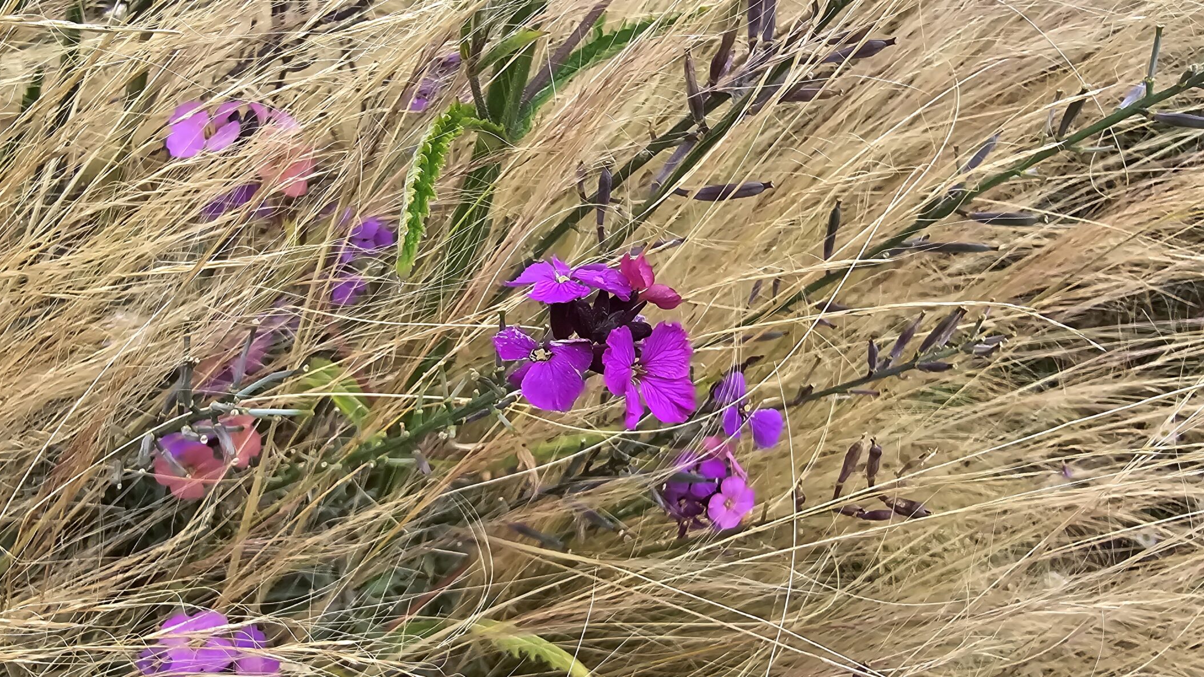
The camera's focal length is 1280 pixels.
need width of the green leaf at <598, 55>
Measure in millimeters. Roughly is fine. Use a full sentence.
For the green leaf at <598, 55>, the width is 7 mm.

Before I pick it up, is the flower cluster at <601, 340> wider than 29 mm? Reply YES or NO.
YES.

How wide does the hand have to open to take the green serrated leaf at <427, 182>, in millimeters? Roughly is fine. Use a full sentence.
Width-wise, the green serrated leaf at <427, 182> comes in at 8 mm.

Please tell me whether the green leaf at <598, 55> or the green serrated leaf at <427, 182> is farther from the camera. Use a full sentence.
Of the green leaf at <598, 55> and the green serrated leaf at <427, 182>, the camera is farther from the green leaf.

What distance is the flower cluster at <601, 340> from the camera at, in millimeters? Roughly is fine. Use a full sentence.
The image puts the flower cluster at <601, 340> at a depth of 312 mm.

